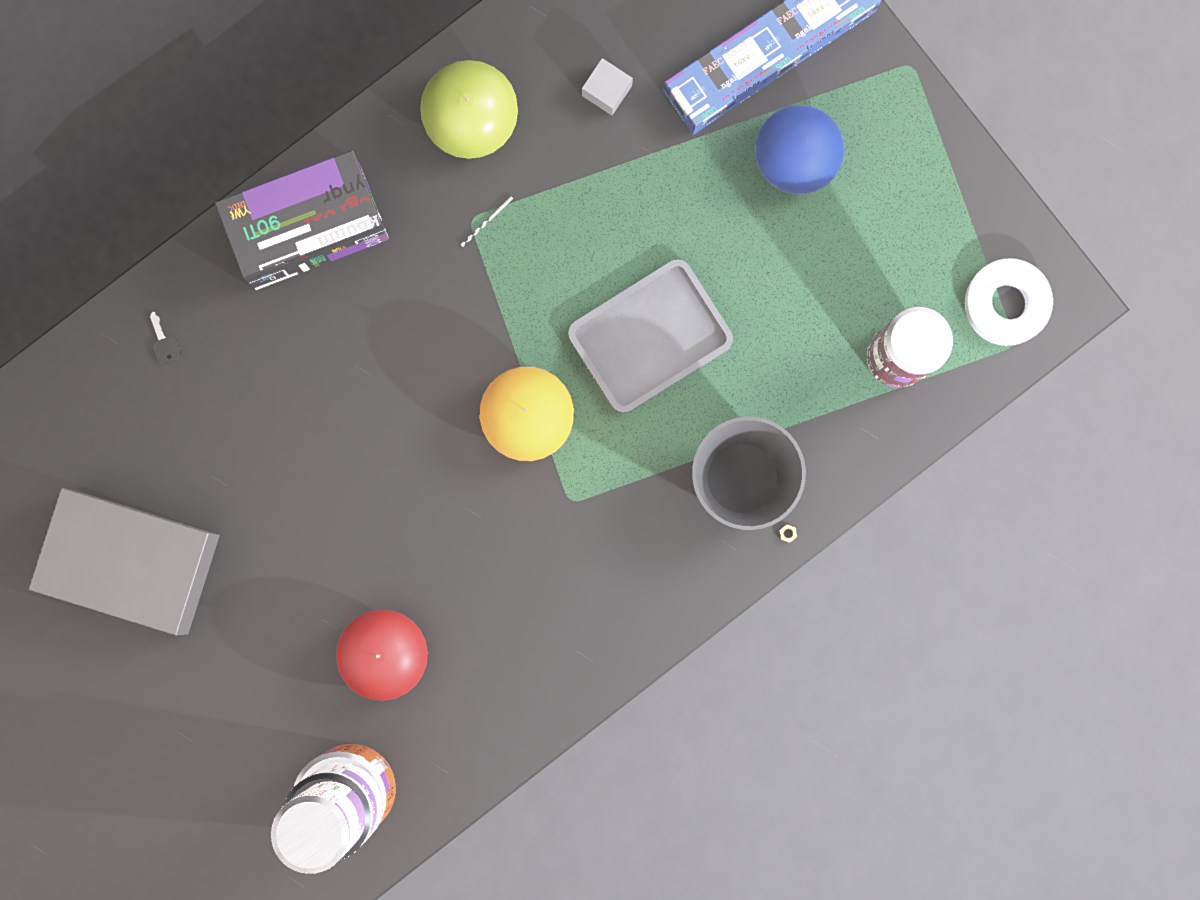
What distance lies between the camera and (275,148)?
8.469 feet

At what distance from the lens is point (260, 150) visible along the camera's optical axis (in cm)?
254.6

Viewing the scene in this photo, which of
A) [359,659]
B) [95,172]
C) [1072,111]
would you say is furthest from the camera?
[1072,111]

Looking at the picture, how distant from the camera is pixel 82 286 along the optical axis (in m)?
2.536

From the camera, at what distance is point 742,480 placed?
2.020m

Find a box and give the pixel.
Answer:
[124,562]

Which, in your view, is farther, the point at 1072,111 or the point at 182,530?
the point at 1072,111

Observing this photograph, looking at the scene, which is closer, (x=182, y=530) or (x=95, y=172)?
(x=182, y=530)

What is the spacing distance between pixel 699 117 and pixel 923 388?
0.969 ft

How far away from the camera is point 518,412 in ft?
6.410

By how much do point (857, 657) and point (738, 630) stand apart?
0.135 meters

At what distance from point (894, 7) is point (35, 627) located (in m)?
1.253

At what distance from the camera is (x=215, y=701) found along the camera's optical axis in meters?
2.009

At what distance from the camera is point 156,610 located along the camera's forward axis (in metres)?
1.952

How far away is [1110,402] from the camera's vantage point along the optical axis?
106.13 inches

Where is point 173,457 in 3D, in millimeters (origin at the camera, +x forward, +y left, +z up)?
(2021, 358, -6)

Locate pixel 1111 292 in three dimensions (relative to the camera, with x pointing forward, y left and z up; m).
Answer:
(2.037, -0.432, 0.133)

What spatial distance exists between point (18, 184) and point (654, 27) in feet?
1.855
